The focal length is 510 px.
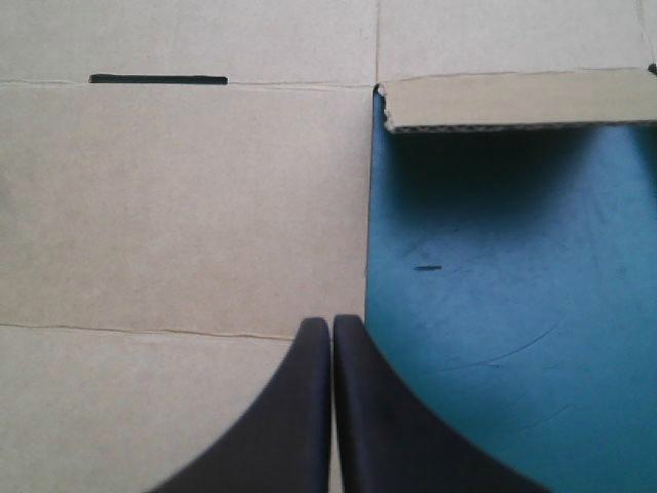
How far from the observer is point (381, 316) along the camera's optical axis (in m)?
0.182

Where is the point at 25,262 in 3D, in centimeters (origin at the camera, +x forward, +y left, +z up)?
(19.7, 11.5, -1.6)

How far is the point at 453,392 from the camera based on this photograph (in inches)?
6.90

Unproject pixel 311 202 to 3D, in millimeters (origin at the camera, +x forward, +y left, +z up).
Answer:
(194, 5, 7)

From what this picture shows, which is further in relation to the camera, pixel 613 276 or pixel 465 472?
pixel 613 276

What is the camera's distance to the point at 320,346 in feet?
0.326

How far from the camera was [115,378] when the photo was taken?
0.186 metres

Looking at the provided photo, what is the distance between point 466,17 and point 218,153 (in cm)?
11.2

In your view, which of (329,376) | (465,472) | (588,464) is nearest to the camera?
(465,472)

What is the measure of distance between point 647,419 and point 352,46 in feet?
0.557

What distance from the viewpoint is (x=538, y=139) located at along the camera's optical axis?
0.191 metres

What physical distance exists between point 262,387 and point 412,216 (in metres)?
0.083

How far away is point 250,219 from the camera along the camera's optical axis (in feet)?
0.637

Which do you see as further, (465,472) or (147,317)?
(147,317)

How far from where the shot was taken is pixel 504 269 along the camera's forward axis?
18.3cm

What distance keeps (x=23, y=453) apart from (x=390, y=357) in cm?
13.6

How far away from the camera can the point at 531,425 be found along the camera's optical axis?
0.172 meters
